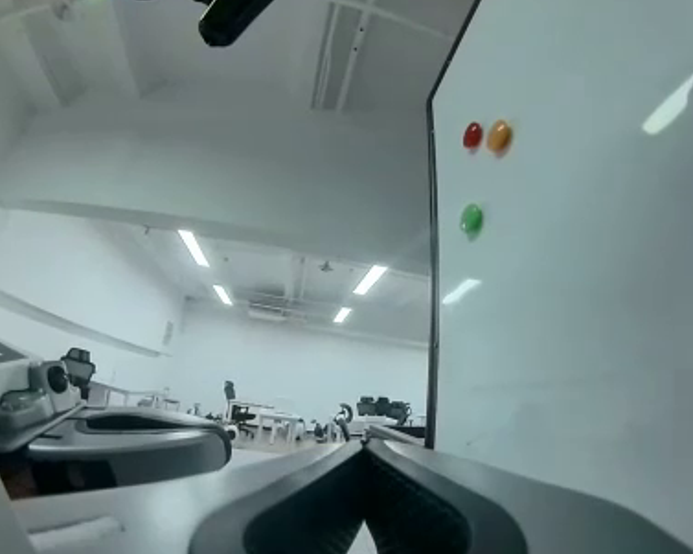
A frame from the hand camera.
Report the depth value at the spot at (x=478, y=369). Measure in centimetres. Depth: 20.3 centimetres.
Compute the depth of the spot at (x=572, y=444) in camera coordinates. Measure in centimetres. 9.9 centimetres.
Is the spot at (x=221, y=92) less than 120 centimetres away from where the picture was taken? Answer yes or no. no
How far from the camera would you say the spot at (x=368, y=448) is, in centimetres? 9.3 centimetres.
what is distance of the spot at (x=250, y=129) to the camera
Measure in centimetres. About 207.5 centimetres.
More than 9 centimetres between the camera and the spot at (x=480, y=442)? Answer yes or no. yes
